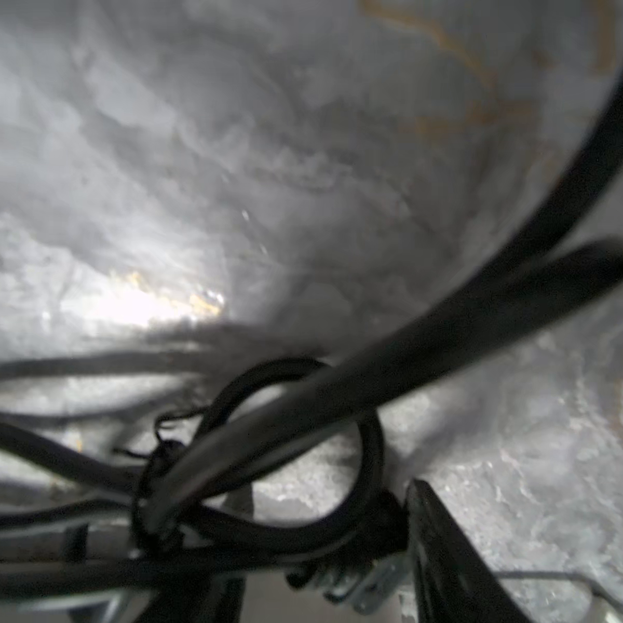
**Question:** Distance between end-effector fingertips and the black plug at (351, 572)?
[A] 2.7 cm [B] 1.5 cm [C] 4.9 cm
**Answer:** B

